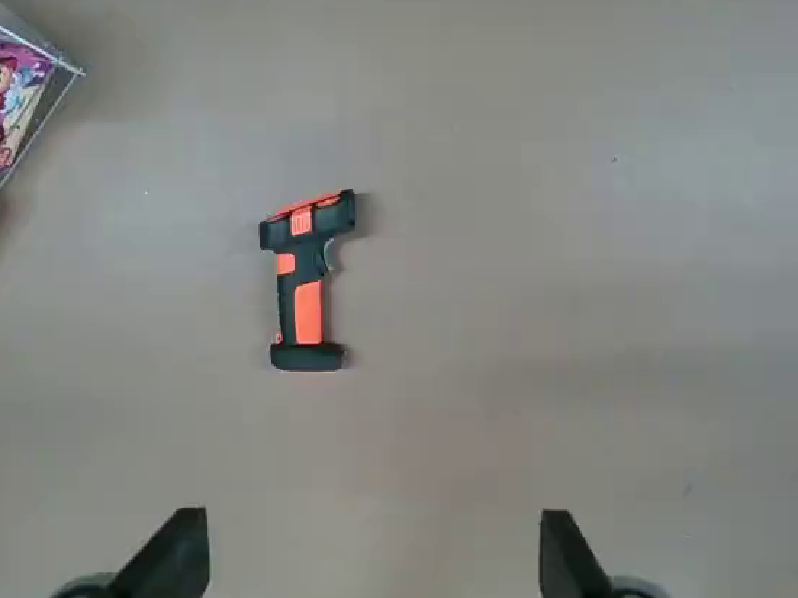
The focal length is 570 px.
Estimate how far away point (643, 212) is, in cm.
61.1
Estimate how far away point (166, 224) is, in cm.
62.2
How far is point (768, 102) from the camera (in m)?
0.590
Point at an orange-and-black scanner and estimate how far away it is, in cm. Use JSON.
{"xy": [299, 232], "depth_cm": 55.8}
